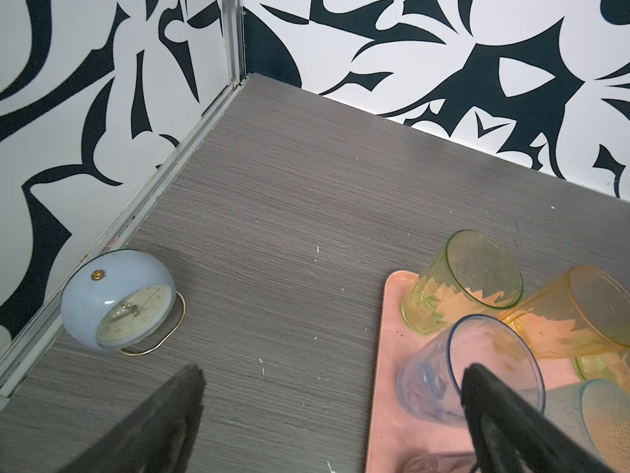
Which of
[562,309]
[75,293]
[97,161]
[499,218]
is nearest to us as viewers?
[75,293]

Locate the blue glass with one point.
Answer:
[432, 379]

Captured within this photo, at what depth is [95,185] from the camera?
1.280ft

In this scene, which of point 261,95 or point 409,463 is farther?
point 261,95

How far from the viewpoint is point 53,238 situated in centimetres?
35.5

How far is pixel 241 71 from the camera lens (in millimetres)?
644

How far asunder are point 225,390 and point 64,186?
0.997 feet

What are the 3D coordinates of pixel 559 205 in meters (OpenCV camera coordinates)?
(0.546, -0.065, 0.573)

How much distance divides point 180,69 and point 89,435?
0.50m

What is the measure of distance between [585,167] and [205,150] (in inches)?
34.19

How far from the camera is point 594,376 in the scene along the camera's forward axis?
1.179 ft

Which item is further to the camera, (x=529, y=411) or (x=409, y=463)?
(x=409, y=463)

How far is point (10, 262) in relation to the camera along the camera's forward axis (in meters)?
0.32

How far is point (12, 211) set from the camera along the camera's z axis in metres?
0.30

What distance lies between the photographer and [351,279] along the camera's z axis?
39.9 centimetres

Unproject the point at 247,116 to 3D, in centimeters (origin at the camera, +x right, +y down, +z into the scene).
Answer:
(-13.6, -23.1, 55.4)

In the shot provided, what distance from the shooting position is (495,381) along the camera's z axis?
0.268 ft

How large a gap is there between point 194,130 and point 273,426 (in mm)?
516
